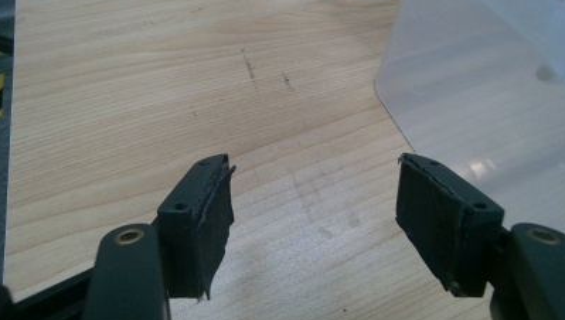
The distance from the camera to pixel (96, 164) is 17 centimetres.
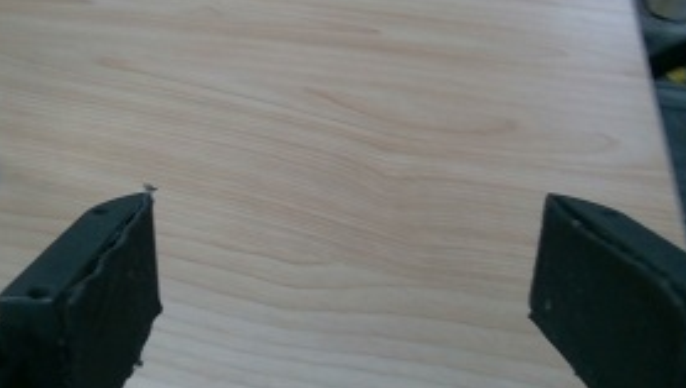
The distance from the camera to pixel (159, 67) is 27 centimetres.
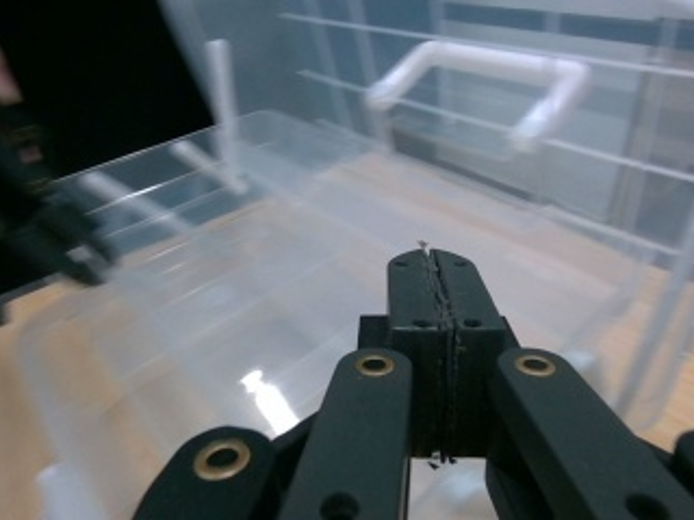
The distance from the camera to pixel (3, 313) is 50 centimetres.
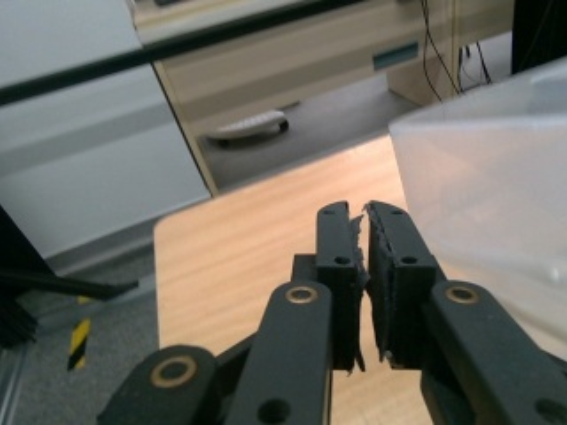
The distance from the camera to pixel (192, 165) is 153 centimetres.
